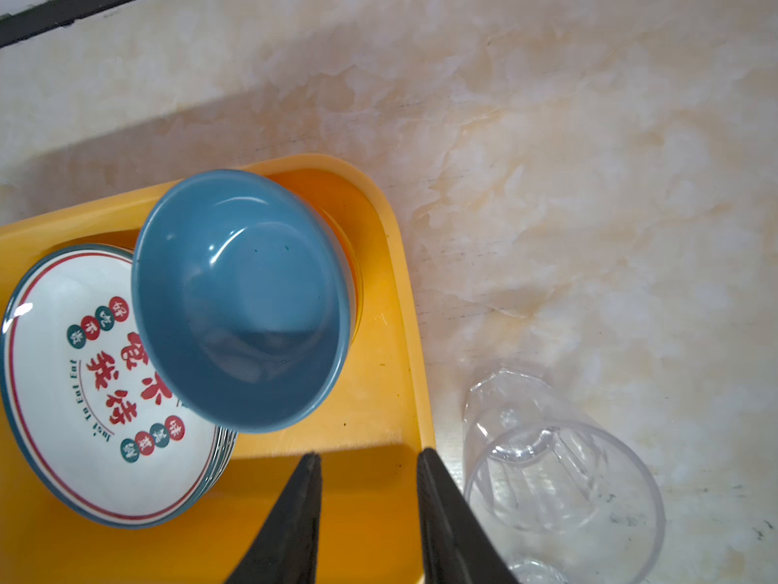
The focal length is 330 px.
Suppose you drive the end effector forward by 5.4cm. Would you still come up short of the blue bowl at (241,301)? Write 1 for yes and 0 for no.
=> 1
pointing line of jaws within 3cm of the blue bowl
Write 1 for yes and 0 for no.
=> 0
